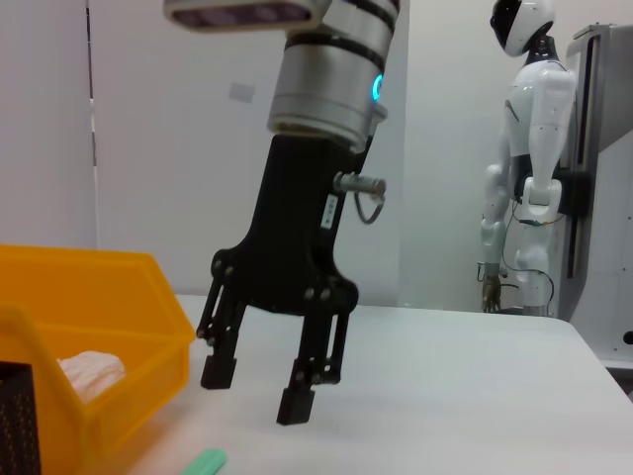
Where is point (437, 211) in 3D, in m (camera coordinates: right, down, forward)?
(0.536, -0.118, 2.531)

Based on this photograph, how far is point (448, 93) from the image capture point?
7.992ft

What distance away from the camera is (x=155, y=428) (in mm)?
436

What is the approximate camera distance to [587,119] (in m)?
1.788

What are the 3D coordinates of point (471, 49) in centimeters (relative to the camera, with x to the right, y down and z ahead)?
(63.5, -74.6, 239.0)

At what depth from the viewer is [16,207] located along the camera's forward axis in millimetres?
645

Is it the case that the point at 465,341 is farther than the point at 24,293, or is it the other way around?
the point at 465,341

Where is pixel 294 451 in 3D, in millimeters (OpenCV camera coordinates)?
(-10, 143, 407)

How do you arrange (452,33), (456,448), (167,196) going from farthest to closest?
(452,33), (167,196), (456,448)

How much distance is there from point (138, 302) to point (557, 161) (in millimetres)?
1643

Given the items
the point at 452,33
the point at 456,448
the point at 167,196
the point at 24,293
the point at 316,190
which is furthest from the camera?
the point at 452,33

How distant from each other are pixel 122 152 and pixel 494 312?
5.939ft

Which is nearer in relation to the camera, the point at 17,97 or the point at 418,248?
the point at 17,97

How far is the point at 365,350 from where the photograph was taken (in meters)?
0.592

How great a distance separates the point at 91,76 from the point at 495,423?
0.626 metres

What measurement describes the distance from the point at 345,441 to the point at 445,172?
85.97 inches

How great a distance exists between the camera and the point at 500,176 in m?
2.144

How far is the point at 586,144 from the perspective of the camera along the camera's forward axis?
1.798m

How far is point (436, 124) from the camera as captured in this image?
2.467 meters

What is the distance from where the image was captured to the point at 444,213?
252.7 centimetres

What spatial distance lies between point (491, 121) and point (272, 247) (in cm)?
226.5

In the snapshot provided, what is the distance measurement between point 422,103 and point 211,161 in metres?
1.851
